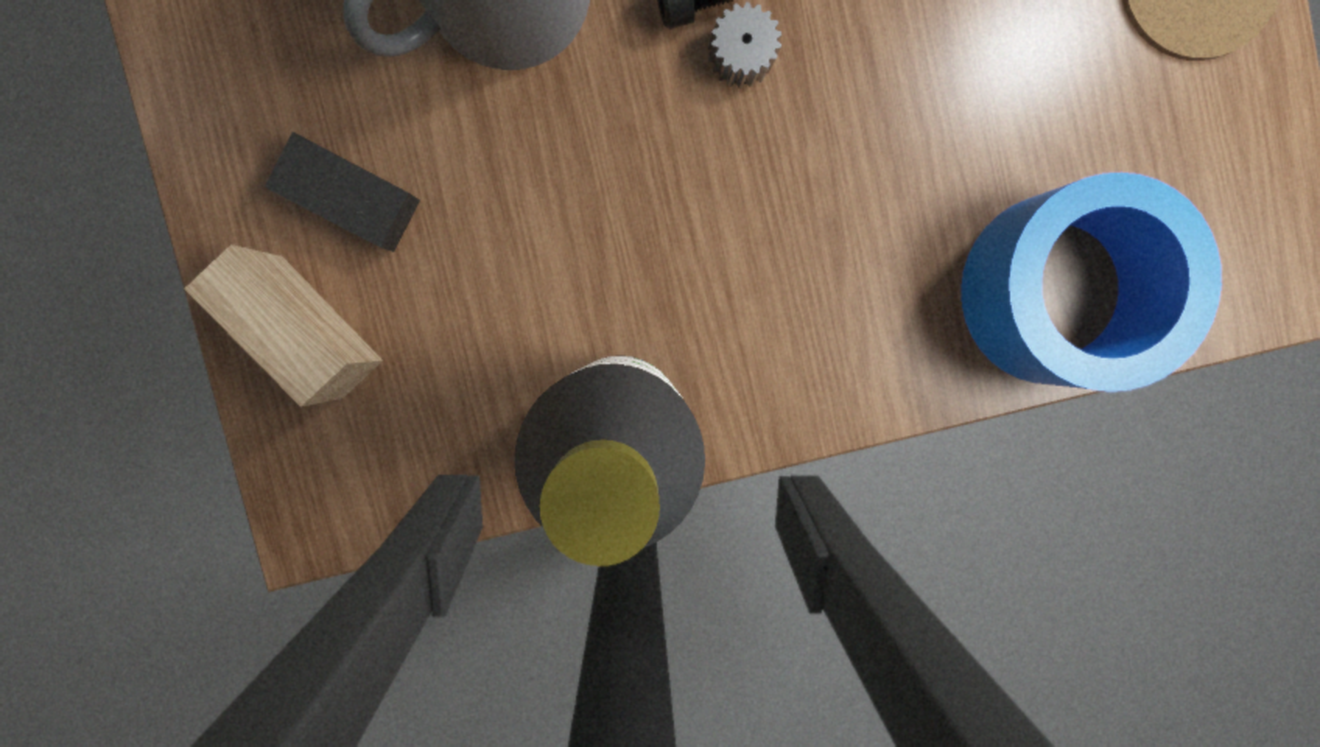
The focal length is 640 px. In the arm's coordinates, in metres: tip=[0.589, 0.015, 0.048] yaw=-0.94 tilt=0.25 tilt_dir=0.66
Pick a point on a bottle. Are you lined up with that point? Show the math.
Bottle: at (609, 476)
Going straight down, the gripper lands at: (631, 468)
Offset right in the image ≈ -0.005 m
Offset up in the image ≈ -0.002 m
Image right, in the arm's axes = (cos(yaw), sin(yaw)) = (cos(-0.94), sin(-0.94)) = (0.590, -0.808)
Image up, in the arm's axes = (-sin(yaw), cos(yaw)) = (0.808, 0.590)
Move = offset right · image right + offset up · image up = -0.005 · (0.590, -0.808) + (-0.002) · (0.808, 0.590) = (-0.005, 0.003) m
New position = tip + move = (0.589, 0.015) + (-0.005, 0.003) = (0.584, 0.018) m
Length of the move = √((-0.005)² + 0.003²) = 0.006 m
Lined up (within 0.02 m)? 0.006 < 0.02, so yes
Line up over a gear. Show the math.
Gear: at (744, 45)
Going straight down, the gripper lands at: (631, 468)
Offset right in the image ≈ 0.057 m
Offset up in the image ≈ 0.186 m
Image right, in the arm's axes = (cos(yaw), sin(yaw)) = (cos(-0.94), sin(-0.94)) = (0.590, -0.808)
Image up, in the arm's axes = (-sin(yaw), cos(yaw)) = (0.808, 0.590)
Move = offset right · image right + offset up · image up = 0.057 · (0.590, -0.808) + 0.186 · (0.808, 0.590) = (0.184, 0.064) m
New position = tip + move = (0.589, 0.015) + (0.184, 0.064) = (0.773, 0.079) m
Length of the move = √(0.184² + 0.064²) = 0.195 m
Already lined up (within 0.02 m)? 0.195 ≥ 0.02, so no
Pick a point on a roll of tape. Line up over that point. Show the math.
Roll of tape: at (1147, 271)
Going straight down, the gripper lands at: (631, 468)
Offset right in the image ≈ 0.278 m
Offset up in the image ≈ 0.072 m
Image right, in the arm's axes = (cos(yaw), sin(yaw)) = (cos(-0.94), sin(-0.94)) = (0.590, -0.808)
Image up, in the arm's axes = (-sin(yaw), cos(yaw)) = (0.808, 0.590)
Move = offset right · image right + offset up · image up = 0.278 · (0.590, -0.808) + 0.072 · (0.808, 0.590) = (0.222, -0.182) m
New position = tip + move = (0.589, 0.015) + (0.222, -0.182) = (0.811, -0.167) m
Length of the move = √(0.222² + (-0.182)²) = 0.287 m
Already lined up (within 0.02 m)? 0.287 ≥ 0.02, so no
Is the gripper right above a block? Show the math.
Block: at (284, 324)
Going straight down, the gripper lands at: (631, 468)
Offset right in the image ≈ -0.169 m
Offset up in the image ≈ 0.038 m
Image right, in the arm's axes = (cos(yaw), sin(yaw)) = (cos(-0.94), sin(-0.94)) = (0.590, -0.808)
Image up, in the arm's axes = (-sin(yaw), cos(yaw)) = (0.808, 0.590)
Move = offset right · image right + offset up · image up = -0.169 · (0.590, -0.808) + 0.038 · (0.808, 0.590) = (-0.069, 0.159) m
New position = tip + move = (0.589, 0.015) + (-0.069, 0.159) = (0.520, 0.174) m
Length of the move = √((-0.069)² + 0.159²) = 0.173 m
Lined up (within 0.02 m)? 0.173 ≥ 0.02, so no
